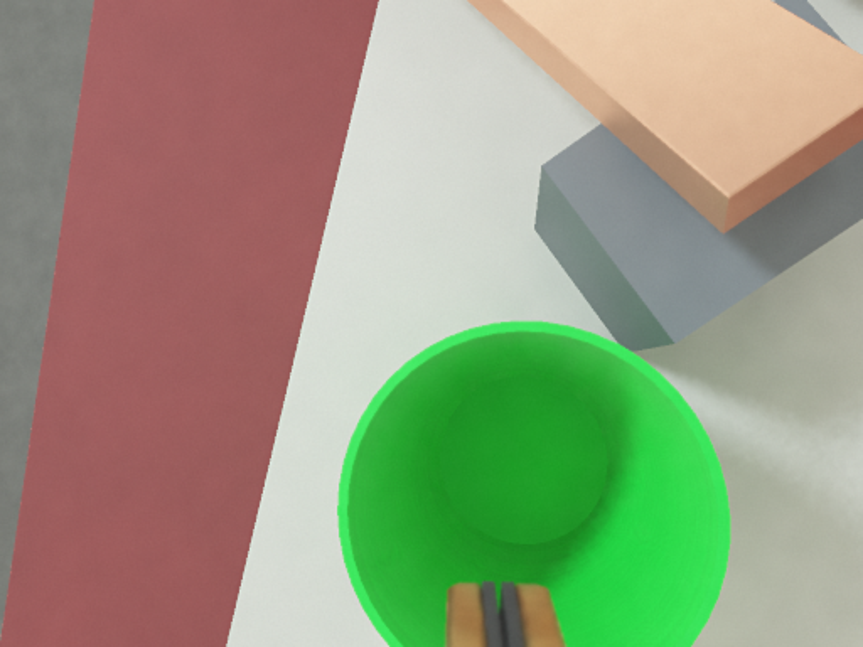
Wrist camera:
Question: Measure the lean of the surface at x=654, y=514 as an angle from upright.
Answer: 8°.

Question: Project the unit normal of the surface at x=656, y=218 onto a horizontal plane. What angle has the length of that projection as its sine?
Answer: 0°.

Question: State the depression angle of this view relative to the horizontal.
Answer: 80°.

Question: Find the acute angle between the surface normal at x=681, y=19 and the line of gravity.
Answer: 22°.

